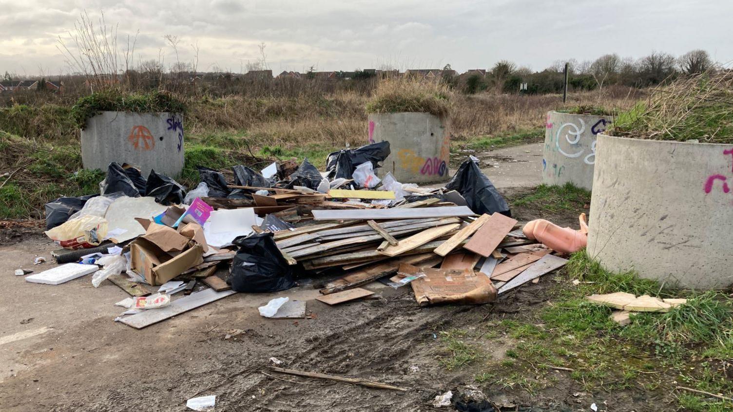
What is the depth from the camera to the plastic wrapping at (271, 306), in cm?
434.8
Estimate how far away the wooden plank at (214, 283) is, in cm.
496.7
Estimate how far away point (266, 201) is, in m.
6.93
